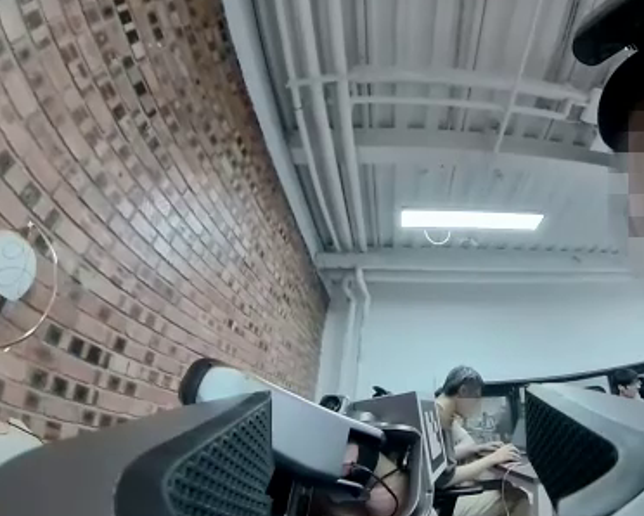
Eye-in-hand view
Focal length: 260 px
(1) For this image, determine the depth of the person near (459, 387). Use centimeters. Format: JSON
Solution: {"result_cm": 122.9}
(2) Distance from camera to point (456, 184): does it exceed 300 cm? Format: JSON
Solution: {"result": false}
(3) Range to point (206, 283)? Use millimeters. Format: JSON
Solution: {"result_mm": 1224}
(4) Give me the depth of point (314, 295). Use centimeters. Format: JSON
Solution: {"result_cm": 278.3}
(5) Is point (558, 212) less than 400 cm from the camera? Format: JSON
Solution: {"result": true}
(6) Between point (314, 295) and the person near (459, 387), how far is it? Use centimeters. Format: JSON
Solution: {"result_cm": 179.0}
